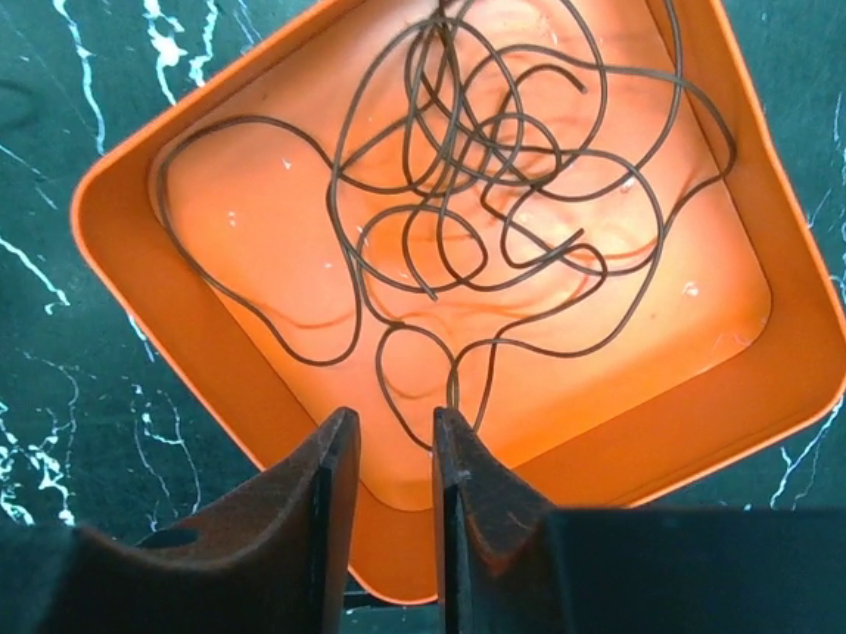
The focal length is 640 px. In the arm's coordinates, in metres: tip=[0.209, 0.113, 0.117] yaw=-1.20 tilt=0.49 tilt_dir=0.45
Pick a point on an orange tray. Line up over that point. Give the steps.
Orange tray: at (613, 423)
Spot straight below the gripper: (411, 291)
Error right in the image ≈ 0.083 m
Error up in the image ≈ -0.056 m
Image right, in the arm's axes = (cos(yaw), sin(yaw)) = (cos(-1.20), sin(-1.20)) = (0.362, -0.932)
Image up, in the arm's axes = (-sin(yaw), cos(yaw)) = (0.932, 0.362)
Move = error right × image right + error up × image up = 0.083 × (0.362, -0.932) + (-0.056) × (0.932, 0.362) = (-0.022, -0.098) m
New position = tip + move = (0.209, 0.113) + (-0.022, -0.098) = (0.187, 0.015) m
Length of the move = √((-0.022)² + (-0.098)²) = 0.100 m
Lined up already (within 0.02 m)? 0.100 ≥ 0.02, so no
